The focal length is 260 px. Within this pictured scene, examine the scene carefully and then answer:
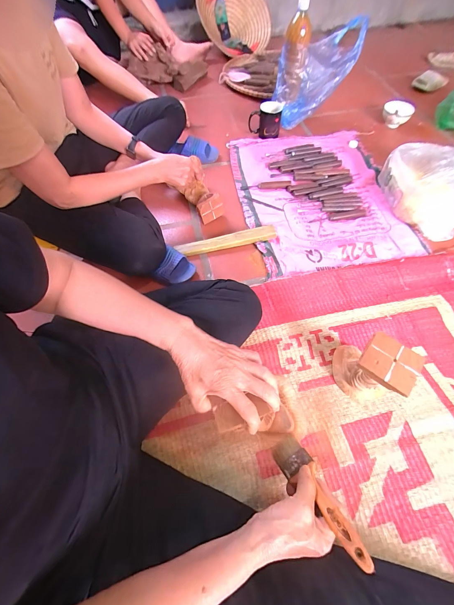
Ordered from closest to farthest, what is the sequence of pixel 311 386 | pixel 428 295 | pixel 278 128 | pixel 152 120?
1. pixel 311 386
2. pixel 428 295
3. pixel 152 120
4. pixel 278 128

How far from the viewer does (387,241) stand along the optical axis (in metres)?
0.684

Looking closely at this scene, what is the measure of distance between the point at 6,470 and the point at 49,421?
50 mm

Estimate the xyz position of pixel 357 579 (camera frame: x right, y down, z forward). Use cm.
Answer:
(17.3, 36.5, 33.6)

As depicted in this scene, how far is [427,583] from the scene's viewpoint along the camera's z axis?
36.1 centimetres

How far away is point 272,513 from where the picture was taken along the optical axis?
30.8 centimetres

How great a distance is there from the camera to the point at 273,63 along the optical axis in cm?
119.0

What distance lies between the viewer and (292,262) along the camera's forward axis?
0.670 m

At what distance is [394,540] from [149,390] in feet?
1.527

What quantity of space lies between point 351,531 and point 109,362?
385mm

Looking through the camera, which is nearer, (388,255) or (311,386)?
(311,386)

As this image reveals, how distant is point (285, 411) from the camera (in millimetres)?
440

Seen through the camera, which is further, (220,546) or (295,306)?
(295,306)

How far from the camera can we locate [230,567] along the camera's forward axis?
0.276 metres

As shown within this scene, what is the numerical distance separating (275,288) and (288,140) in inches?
23.49

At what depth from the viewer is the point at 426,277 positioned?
2.052 ft

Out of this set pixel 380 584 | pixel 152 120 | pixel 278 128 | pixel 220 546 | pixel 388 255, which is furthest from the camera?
pixel 278 128

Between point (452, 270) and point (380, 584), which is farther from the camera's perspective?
point (452, 270)

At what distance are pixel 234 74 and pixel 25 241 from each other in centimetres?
125.1

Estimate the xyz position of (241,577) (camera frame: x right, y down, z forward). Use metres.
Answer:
(0.016, 0.296, 0.278)

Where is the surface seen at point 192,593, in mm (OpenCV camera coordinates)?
(-33, 292, 260)

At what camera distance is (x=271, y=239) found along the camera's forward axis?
711mm

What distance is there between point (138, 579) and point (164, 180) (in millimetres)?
725
